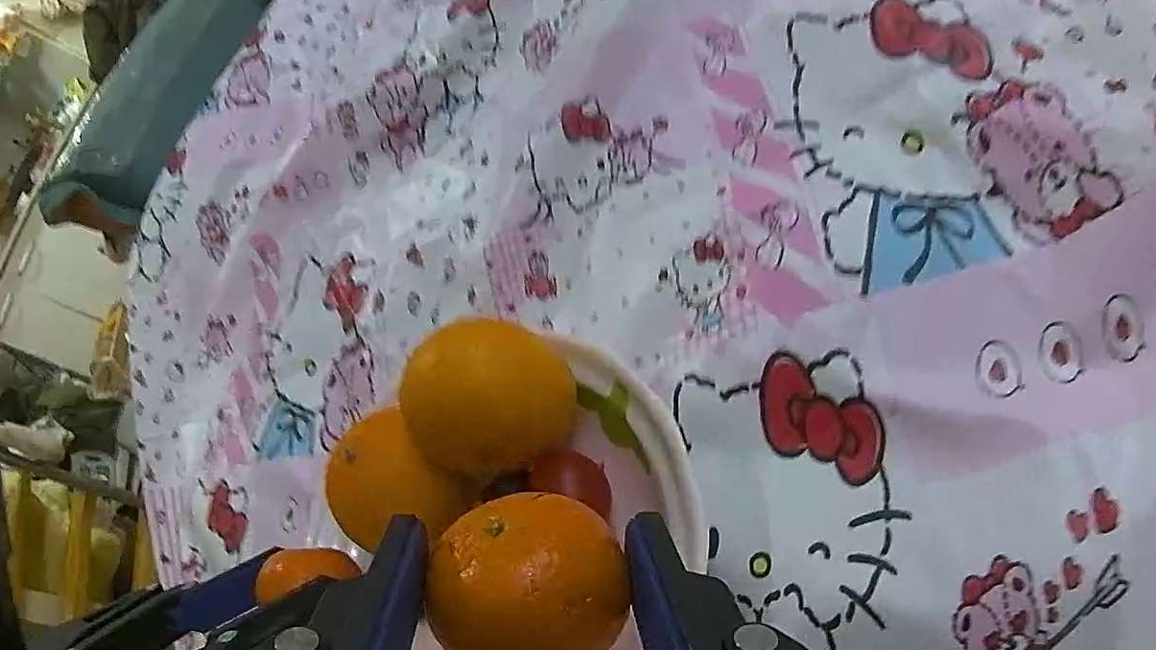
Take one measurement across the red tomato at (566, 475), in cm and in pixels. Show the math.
Physical size ≈ 3.0 cm
Edge pixels: (532, 462), (611, 493)
Size in the image = √((611 - 532)² + (493 - 462)²) = 85 px
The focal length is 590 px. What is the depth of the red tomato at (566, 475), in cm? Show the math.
Depth = focal length · physical size / size in the image = 590 · 3.0 / 85 = 20.8 cm
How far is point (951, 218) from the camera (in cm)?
14.6
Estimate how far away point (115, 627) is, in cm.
17.3
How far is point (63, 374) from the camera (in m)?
1.79
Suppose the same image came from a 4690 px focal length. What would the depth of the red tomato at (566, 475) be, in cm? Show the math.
Depth = focal length · physical size / size in the image = 4690 · 3.0 / 85 = 165.5 cm
